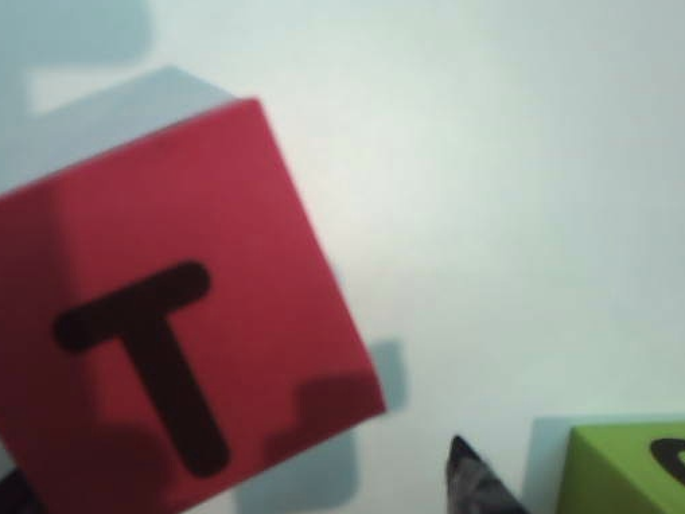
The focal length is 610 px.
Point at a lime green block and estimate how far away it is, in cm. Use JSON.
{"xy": [637, 478], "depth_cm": 13.7}
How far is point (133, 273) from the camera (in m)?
0.080
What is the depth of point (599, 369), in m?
0.157
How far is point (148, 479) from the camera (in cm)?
8.5
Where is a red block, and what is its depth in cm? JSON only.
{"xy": [132, 413], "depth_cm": 8.3}
